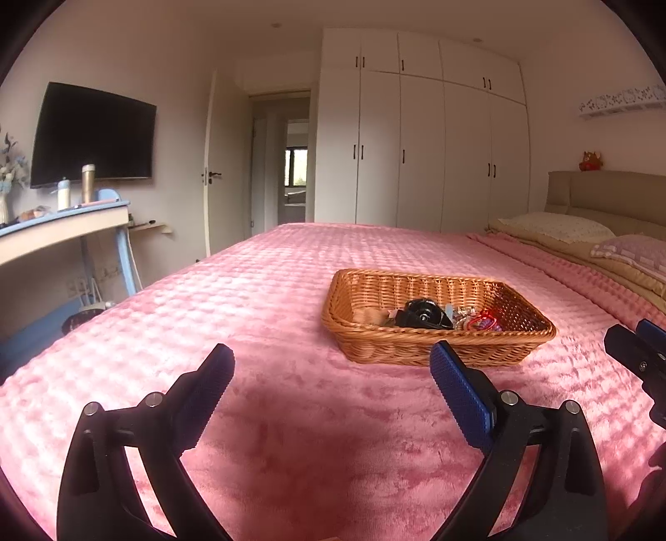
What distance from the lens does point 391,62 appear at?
1.694 m

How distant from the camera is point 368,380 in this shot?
9.70 inches

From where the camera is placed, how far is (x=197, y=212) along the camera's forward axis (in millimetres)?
1984

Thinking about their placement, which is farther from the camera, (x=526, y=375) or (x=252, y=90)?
(x=252, y=90)

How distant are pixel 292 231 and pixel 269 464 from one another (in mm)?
1118

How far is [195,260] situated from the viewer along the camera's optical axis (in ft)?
6.674

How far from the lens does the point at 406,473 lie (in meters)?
0.138

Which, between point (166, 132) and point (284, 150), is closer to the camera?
point (166, 132)

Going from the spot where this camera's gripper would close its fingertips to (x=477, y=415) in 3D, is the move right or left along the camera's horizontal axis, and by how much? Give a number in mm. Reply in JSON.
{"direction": "right", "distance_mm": 48}

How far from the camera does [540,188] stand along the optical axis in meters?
1.706

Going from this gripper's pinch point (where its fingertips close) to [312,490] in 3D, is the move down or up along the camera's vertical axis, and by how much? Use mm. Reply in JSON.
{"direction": "down", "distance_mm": 108}

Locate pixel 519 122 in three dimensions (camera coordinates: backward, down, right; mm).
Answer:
(-1691, -1519, 1849)

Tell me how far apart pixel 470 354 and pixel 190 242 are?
87.15 inches

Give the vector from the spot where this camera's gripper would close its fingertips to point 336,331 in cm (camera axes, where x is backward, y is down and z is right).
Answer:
(-10.8, 1.8, 0.4)

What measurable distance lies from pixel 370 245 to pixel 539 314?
0.684 meters

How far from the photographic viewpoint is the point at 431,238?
1.176m

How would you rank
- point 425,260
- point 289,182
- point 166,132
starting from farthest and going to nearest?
point 289,182, point 166,132, point 425,260

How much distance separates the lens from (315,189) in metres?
2.113

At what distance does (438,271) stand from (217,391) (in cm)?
63.3

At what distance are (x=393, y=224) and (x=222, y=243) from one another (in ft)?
5.520

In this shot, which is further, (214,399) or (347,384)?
(347,384)

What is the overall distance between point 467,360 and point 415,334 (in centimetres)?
9.6

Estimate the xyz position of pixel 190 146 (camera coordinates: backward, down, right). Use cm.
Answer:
(-171.2, -108.7, -120.3)

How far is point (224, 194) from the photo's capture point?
2358 mm

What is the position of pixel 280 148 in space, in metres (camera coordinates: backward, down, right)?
(-3.721, -2.044, -0.843)

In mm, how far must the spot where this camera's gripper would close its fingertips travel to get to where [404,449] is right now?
118

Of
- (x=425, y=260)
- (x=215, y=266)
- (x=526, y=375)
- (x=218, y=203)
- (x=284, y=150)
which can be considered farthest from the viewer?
(x=284, y=150)
